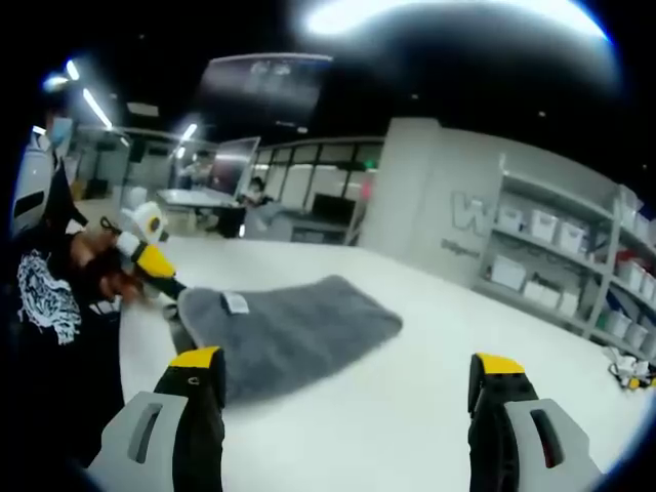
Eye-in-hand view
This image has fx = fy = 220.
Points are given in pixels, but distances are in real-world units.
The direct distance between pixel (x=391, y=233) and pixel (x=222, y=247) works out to 2.7 m.
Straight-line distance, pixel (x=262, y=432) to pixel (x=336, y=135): 5.1 m.
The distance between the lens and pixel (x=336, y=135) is 4.3 m.
